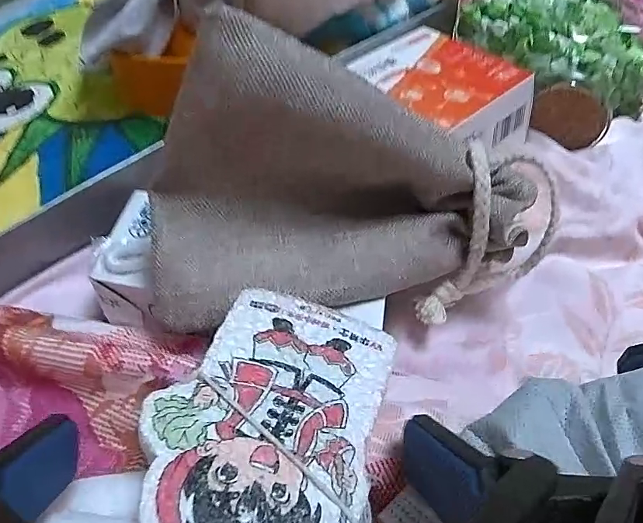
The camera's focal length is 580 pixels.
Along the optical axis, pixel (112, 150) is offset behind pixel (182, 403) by 5.3 inches.
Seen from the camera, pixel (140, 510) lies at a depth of 4.8 inches.
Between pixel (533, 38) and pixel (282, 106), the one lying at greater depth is pixel (533, 38).
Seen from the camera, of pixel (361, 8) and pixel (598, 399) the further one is pixel (361, 8).
